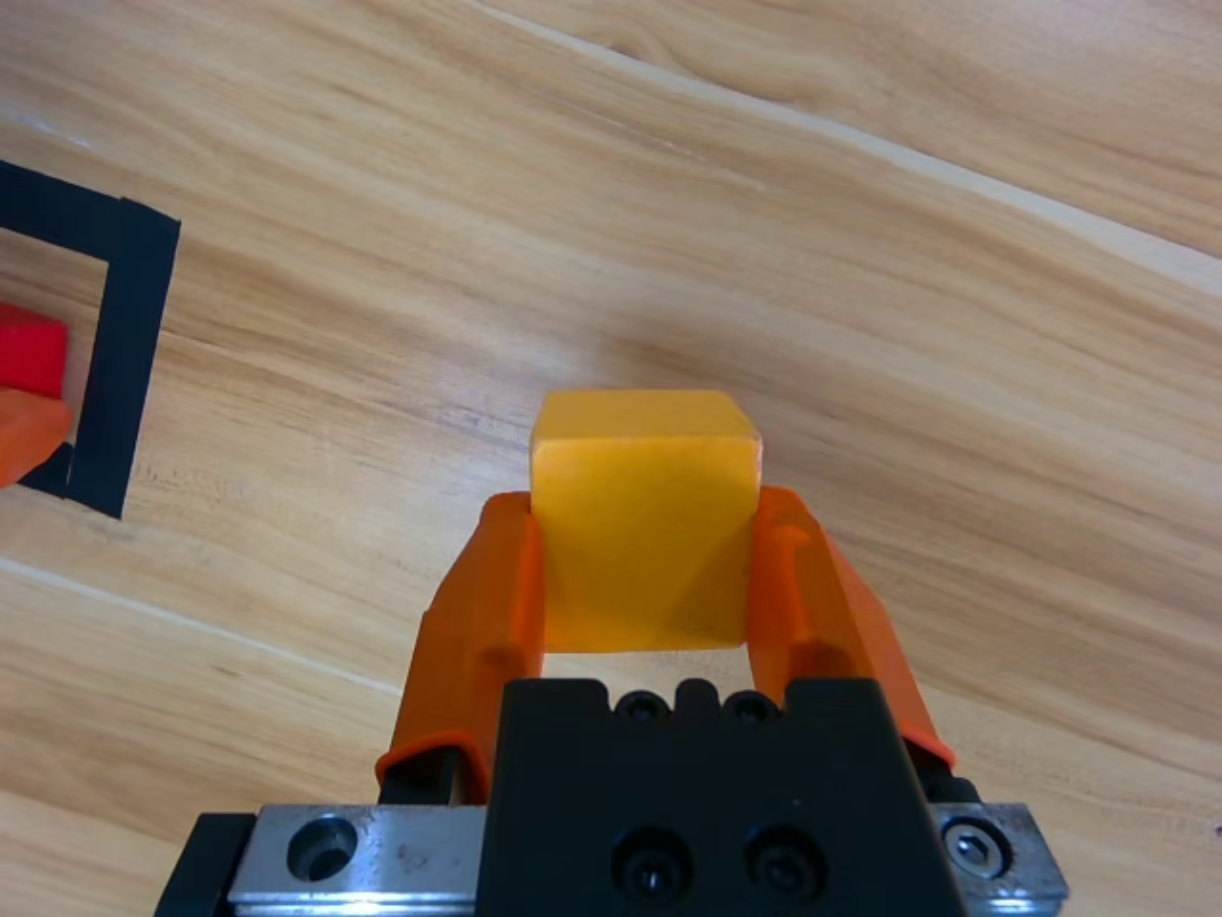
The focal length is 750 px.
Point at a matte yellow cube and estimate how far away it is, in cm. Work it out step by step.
Location: (642, 476)
Opposite edges: (539, 520), (751, 520)
Size in the image = 751 - 539 = 212 px
Actual size ~ 3.8 cm
Depth = focal length * actual size / size in the image = 750 * 3.8 / 212 = 13.4 cm
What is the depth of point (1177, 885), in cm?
26.7
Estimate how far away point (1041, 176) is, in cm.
21.8
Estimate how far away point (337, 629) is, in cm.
25.9
